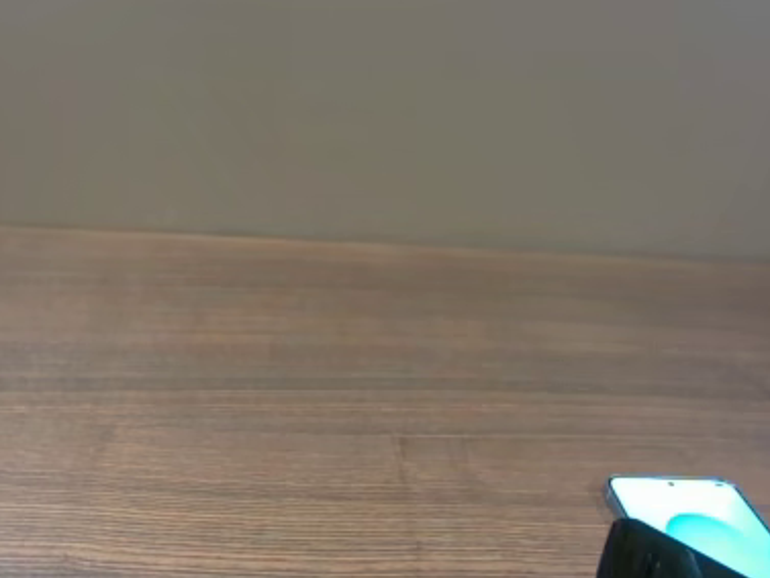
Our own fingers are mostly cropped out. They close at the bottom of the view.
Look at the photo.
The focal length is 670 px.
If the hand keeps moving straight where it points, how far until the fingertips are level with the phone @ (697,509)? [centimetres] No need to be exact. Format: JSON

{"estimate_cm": 19}

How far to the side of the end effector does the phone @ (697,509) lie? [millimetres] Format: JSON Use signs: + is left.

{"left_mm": -210}

